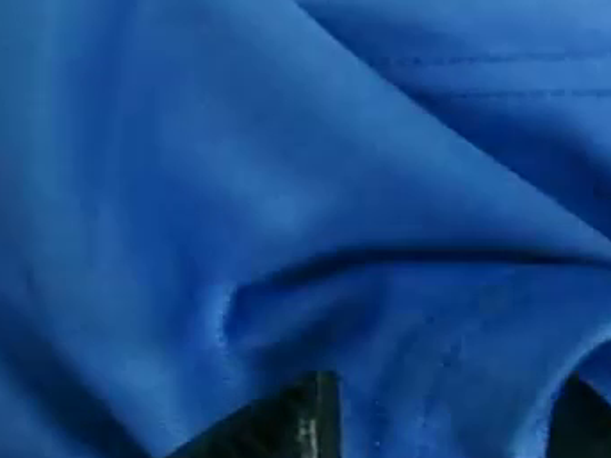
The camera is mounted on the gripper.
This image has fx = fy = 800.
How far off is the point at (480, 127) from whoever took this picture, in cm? I'd say 12.2 cm.
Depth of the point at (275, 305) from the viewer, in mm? 137 mm, roughly.
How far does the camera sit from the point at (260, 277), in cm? 13.6 cm, roughly.
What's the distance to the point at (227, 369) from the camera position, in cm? Close to 13.9 cm.
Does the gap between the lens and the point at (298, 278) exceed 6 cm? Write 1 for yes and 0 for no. 1
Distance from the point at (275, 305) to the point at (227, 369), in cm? ~1.4 cm
